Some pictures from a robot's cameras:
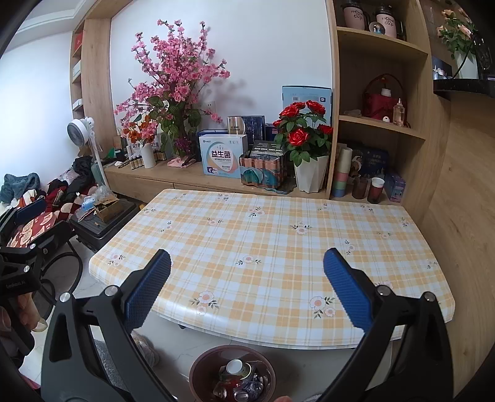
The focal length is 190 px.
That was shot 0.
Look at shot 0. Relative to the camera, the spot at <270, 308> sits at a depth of 38.1 cm.
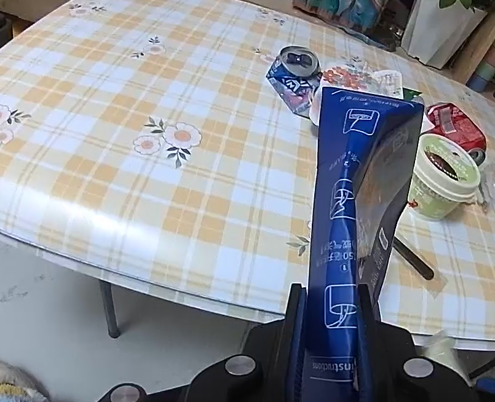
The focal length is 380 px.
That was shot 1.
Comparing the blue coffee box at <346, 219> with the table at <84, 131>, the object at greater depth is the table.
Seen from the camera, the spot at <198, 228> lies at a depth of 30.7 cm.
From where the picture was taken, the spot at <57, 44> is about 43.5 cm away.
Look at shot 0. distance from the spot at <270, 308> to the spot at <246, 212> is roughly 40.0 cm
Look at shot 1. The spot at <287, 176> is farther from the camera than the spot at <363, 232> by 24.2 cm.
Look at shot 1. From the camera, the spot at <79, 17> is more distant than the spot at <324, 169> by 35.8 cm.
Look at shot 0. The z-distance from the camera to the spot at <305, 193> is 87.8 cm.
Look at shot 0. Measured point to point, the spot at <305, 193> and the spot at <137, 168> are 132.9 cm apart.
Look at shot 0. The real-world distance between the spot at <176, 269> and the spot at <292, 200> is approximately 52.7 cm.
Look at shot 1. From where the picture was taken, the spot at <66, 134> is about 33.9 cm away.
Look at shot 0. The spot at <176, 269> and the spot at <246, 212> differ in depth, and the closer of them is the spot at <176, 269>.
